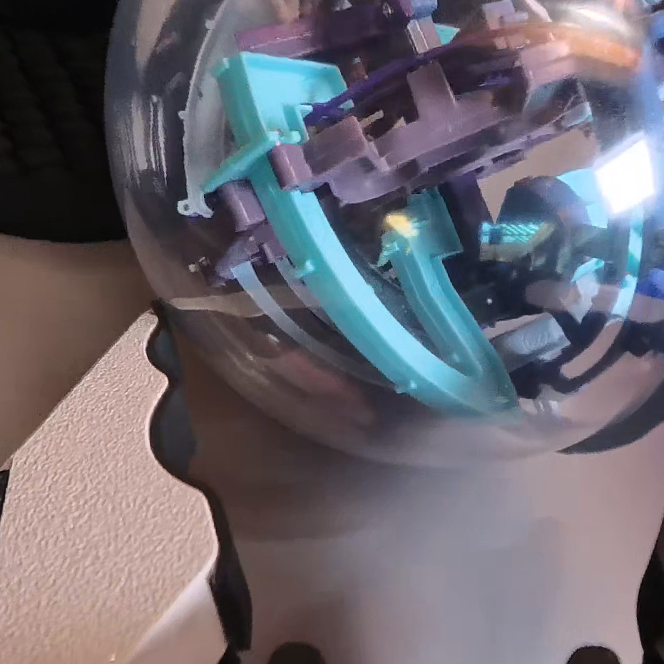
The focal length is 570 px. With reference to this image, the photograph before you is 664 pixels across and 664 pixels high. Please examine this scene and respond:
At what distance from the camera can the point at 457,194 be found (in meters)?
0.097

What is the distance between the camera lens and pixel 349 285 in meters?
0.101

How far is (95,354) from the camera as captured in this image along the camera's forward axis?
0.225 metres

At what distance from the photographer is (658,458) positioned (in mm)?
189

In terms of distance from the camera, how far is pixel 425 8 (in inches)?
3.76

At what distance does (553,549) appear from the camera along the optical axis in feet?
0.564

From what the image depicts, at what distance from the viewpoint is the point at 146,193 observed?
0.418 feet

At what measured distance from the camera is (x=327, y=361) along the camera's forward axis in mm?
114

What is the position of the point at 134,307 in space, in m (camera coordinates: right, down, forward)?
(-0.071, -0.008, 0.239)

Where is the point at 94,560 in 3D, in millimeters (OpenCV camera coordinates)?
(-27, 28, 76)

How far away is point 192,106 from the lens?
0.117 metres

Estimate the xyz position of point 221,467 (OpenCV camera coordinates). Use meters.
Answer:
(-0.033, 0.044, 0.195)
